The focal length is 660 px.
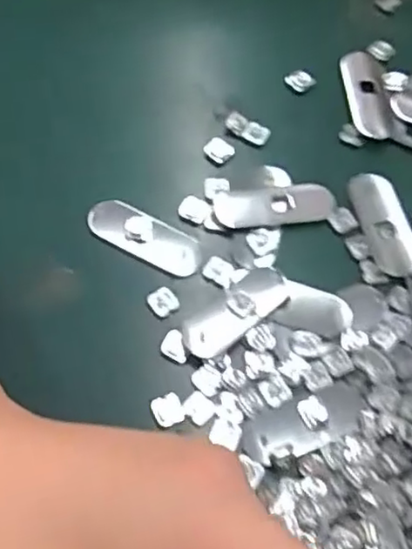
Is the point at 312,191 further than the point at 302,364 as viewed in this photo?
Yes

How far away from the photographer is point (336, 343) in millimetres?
256

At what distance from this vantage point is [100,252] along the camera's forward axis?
0.268 metres

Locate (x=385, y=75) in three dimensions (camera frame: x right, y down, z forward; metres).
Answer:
(0.083, -0.093, 0.315)

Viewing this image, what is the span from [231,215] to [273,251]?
2.4 centimetres

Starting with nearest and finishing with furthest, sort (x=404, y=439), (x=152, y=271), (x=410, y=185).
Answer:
(x=404, y=439) → (x=152, y=271) → (x=410, y=185)

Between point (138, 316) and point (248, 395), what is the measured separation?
0.053m

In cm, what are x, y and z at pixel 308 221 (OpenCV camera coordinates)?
(4.3, -2.2, 27.9)

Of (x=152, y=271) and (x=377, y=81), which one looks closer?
(x=152, y=271)

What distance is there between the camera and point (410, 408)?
247 mm

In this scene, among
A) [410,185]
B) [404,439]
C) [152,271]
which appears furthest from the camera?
[410,185]

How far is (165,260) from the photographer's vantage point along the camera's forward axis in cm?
26.8

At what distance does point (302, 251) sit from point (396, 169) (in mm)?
61

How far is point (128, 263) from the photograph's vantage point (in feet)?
0.876

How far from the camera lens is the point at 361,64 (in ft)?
1.034

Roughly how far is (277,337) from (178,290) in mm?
44

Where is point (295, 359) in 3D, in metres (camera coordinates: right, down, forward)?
(0.034, 0.033, 0.252)

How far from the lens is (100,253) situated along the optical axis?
10.56 inches

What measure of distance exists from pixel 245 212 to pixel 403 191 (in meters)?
0.071

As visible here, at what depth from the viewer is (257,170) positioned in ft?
0.955

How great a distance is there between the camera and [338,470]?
0.768 feet

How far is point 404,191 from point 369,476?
12.5 centimetres
